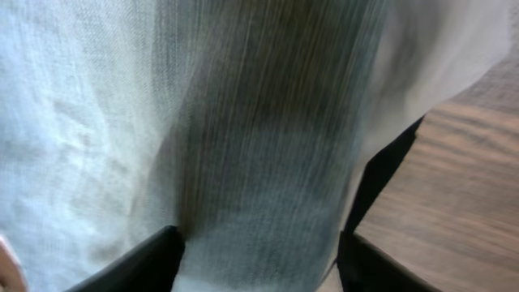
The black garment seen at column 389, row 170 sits 14.0 cm from the camera.
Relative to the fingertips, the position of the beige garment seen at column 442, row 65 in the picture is higher.
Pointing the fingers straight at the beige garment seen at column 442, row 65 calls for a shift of 6.0 cm to the right and 5.9 cm up.
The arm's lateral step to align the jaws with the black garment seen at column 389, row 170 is 7.0 cm to the right.
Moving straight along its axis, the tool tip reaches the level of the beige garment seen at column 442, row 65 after 1.7 cm.
